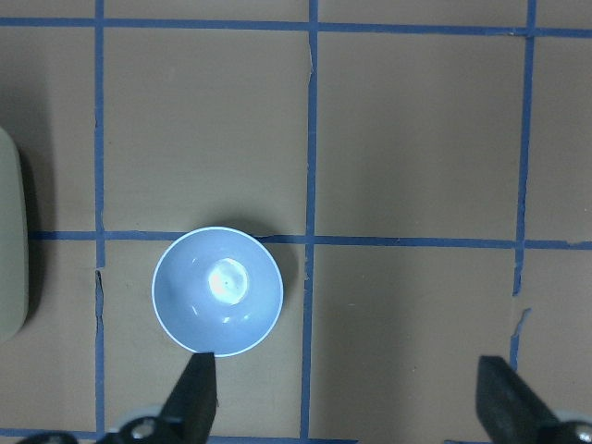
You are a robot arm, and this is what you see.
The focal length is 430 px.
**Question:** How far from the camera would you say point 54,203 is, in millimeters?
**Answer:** 497 millimeters

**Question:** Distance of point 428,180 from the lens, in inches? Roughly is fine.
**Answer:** 19 inches

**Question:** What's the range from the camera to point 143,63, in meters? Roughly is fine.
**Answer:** 0.49 meters

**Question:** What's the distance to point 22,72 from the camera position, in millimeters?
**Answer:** 488 millimeters

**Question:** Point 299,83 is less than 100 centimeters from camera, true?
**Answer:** yep

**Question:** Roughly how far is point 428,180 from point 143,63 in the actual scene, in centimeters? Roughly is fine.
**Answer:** 35 centimeters

